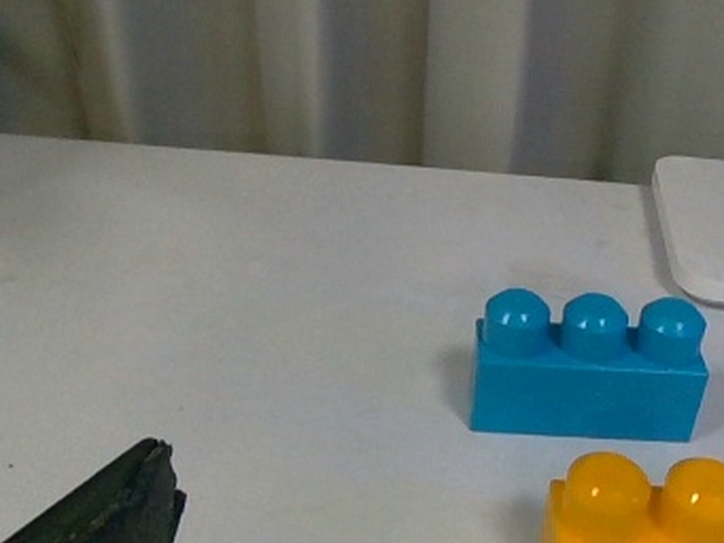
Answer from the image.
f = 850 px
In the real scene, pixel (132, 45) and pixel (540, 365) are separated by 45cm, point to point.
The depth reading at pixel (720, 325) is 45cm.
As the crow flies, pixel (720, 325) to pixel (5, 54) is 58cm.
